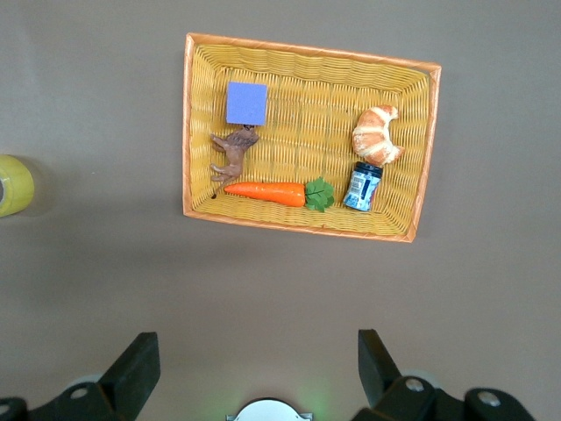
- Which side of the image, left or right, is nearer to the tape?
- left
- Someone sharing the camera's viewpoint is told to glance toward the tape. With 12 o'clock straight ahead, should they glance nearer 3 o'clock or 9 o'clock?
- 9 o'clock
